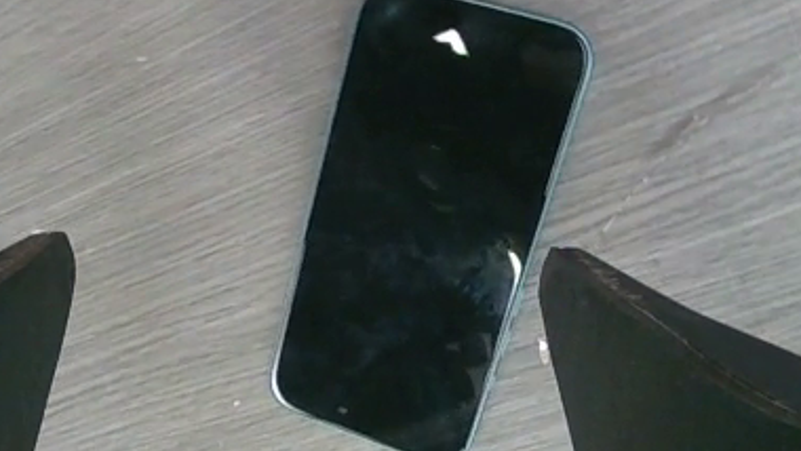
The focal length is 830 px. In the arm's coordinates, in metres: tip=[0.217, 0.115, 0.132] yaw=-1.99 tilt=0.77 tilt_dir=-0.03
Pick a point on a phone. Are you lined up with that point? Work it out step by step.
Phone: at (462, 89)
Where the gripper would land, going straight down: (431, 173)
Gap right in the image ≈ 0.008 m
Gap up in the image ≈ 0.026 m
Image right, in the arm's axes = (cos(yaw), sin(yaw)) = (cos(-1.99), sin(-1.99)) = (-0.407, -0.913)
Image up, in the arm's axes = (-sin(yaw), cos(yaw)) = (0.913, -0.407)
Move = gap right · image right + gap up · image up = 0.008 · (-0.407, -0.913) + 0.026 · (0.913, -0.407) = (0.020, -0.018) m
Target = tip + move = (0.217, 0.115) + (0.020, -0.018) = (0.237, 0.097) m
Distance to move = √(0.020² + (-0.018)²) = 0.027 m
Lined up (within 0.02 m)? 0.027 ≥ 0.02, so no
